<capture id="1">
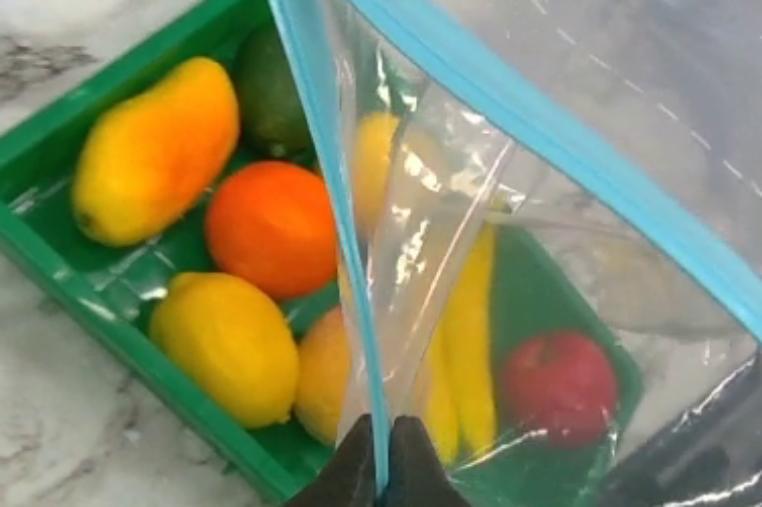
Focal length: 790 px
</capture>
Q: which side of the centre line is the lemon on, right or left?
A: Left
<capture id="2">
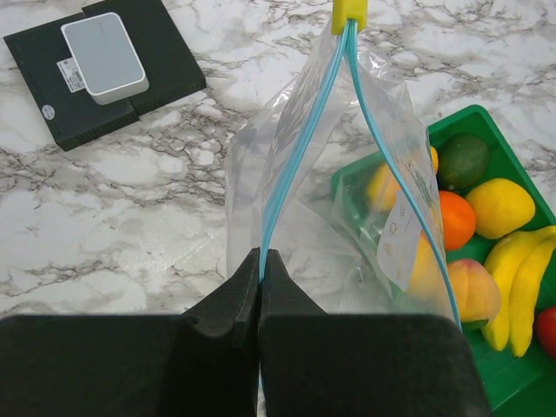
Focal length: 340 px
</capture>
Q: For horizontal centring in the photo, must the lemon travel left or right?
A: Left
